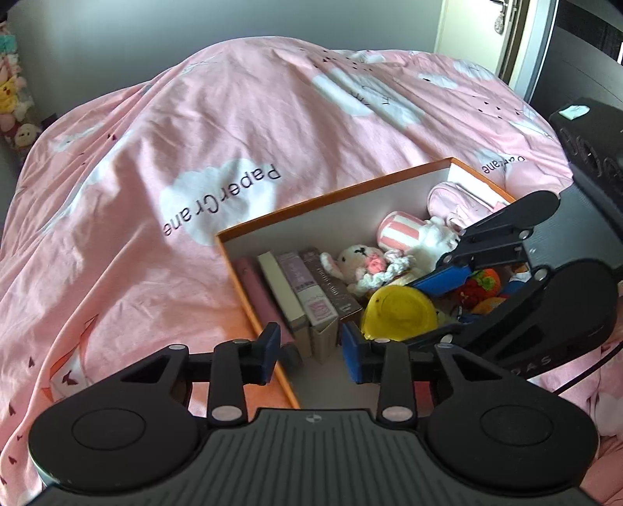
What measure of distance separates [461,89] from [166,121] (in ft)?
2.744

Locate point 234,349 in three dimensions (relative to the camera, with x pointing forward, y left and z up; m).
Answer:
(0.096, 0.027, -0.031)

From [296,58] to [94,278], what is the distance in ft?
1.660

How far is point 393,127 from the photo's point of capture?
0.429m

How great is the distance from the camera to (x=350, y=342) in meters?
0.120

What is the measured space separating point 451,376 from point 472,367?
0.014 m

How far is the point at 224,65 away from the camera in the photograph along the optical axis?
44.0cm

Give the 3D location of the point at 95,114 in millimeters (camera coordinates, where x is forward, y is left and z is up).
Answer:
(559, 598, 402)

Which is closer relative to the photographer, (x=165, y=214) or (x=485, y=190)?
(x=485, y=190)

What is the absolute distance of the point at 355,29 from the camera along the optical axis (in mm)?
1593

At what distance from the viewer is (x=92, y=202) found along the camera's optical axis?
300mm

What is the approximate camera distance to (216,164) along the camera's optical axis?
358mm

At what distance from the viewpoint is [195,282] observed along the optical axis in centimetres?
31.0

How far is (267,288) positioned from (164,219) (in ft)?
0.648

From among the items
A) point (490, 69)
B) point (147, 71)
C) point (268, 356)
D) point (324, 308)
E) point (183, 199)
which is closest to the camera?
point (268, 356)

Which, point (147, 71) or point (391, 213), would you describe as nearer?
point (391, 213)

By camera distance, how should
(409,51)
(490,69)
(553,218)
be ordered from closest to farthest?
(553,218) < (409,51) < (490,69)

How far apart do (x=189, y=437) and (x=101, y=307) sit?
0.981 ft

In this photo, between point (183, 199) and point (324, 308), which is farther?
point (183, 199)

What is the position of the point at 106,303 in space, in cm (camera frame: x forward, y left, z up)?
(26.5, 23.3, -4.8)

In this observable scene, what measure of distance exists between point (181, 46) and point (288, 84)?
147.7 centimetres

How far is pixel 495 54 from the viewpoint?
4.552ft

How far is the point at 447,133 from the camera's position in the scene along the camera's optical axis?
1.658 feet
